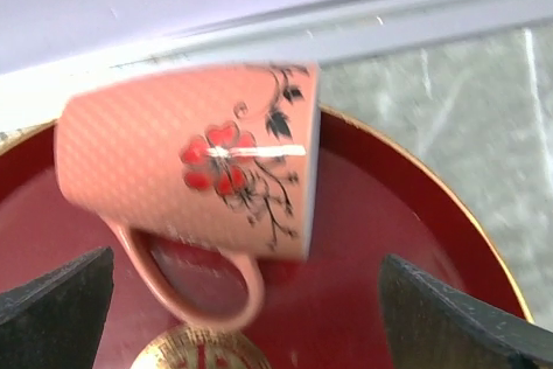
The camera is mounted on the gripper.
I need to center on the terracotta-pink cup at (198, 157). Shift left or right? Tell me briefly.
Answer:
Hmm, left.
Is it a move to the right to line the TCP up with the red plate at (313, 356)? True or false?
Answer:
True.
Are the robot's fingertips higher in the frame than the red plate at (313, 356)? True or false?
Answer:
True.
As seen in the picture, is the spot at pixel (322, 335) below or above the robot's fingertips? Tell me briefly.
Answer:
The spot at pixel (322, 335) appears below the robot's fingertips in the picture.
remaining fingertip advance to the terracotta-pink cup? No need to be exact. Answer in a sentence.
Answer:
The terracotta-pink cup is 3 centimeters ahead.
